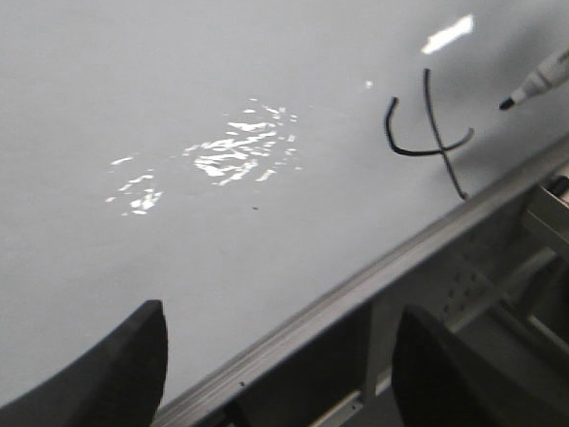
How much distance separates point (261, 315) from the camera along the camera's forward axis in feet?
0.908

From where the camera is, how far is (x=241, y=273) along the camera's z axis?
0.889 ft

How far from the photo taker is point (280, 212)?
0.905ft

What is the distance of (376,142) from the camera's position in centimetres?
28.7

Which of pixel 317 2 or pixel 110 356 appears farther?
pixel 317 2

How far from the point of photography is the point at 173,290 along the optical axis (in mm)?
257

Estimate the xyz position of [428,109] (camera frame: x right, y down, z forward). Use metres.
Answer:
(0.089, -0.064, 0.294)

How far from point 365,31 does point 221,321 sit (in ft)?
0.612

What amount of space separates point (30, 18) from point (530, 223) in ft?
1.642

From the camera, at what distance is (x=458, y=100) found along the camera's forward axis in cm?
29.9

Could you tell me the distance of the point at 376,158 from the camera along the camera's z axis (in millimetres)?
288

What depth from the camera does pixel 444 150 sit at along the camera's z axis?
300 millimetres

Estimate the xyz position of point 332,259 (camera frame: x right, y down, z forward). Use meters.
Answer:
(0.029, 0.027, 0.286)

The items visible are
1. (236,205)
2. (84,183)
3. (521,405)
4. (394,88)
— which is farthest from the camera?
(394,88)

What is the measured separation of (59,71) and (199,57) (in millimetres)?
68

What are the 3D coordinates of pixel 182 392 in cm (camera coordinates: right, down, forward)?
(-5.5, 9.7, 26.3)

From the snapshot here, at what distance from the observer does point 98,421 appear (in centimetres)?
7.2

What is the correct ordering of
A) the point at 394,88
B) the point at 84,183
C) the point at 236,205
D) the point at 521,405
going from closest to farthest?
the point at 521,405, the point at 84,183, the point at 236,205, the point at 394,88

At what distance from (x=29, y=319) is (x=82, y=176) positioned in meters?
0.073

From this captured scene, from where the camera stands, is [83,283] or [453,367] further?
[83,283]

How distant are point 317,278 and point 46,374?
0.149m

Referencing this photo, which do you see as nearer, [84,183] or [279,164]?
[84,183]

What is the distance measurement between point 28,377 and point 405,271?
0.211 meters
